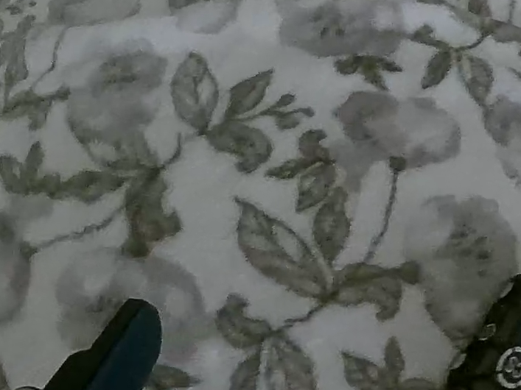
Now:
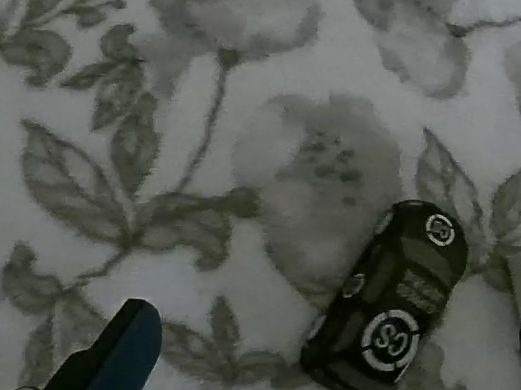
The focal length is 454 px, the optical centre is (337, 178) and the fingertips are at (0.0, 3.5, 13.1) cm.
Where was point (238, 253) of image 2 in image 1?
[406, 308]
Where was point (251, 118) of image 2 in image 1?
[416, 212]
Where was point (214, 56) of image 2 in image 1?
[387, 162]
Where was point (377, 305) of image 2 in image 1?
[507, 343]
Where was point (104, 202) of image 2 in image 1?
[308, 267]
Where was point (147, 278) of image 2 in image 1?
[340, 324]
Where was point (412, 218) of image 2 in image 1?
out of view
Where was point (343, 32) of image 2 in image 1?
[476, 147]
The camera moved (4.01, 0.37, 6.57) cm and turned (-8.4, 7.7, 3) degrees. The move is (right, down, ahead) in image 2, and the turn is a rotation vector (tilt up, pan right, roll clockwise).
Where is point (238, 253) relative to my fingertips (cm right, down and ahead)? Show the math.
Same point in image 1: (406, 308)
Lens distortion: small
Corrected for the turn = (406, 308) rotated by (8.4, -7.7, -3) degrees = (348, 235)
Parallax in x = 348 - 238 = 110 px
Pixels from centre = 348 - 337 = 11 px
Depth = (focal length * move right - pixels from centre * move ahead) / parallax = (454 * 4.01 - 11 * 6.57) / 110 = (1820.54 - 72.27) / 110 = 1748.27 / 110 = 15.9 cm
Right of the camera: about -3.6 cm
Down from the camera: about 2.7 cm
From the fingertips = (right, down, depth) - fingertips = (-3.6, 2.7, 15.9) - (0.0, 3.5, 13.1) = (-3.6, -0.8, 2.8) cm
Between the fingers? no
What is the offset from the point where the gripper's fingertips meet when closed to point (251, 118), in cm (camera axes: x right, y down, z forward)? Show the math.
Same point in image 1: (416, 212)
Lens distortion: small
Corrected for the turn = (416, 212) rotated by (8.4, -7.7, -3) degrees = (354, 143)
Parallax in x = 354 - 251 = 103 px
Pixels from centre = 354 - 337 = 17 px
Depth = (focal length * move right - pixels from centre * move ahead) / parallax = (454 * 4.01 - 17 * 6.57) / 103 = (1820.54 - 111.69) / 103 = 1708.85 / 103 = 16.6 cm
Right of the camera = (x - centre x) * depth / focal length = (251 - 337) * 16.6 / 454 = -3.1 cm
Down from the camera = (y - centre y) * depth / focal length = (118 - 178) * 16.6 / 454 = -2.2 cm
From the fingertips = (right, down, depth) - fingertips = (-3.1, -2.2, 16.6) - (0.0, 3.5, 13.1) = (-3.1, -5.7, 3.5) cm
Between the fingers? no
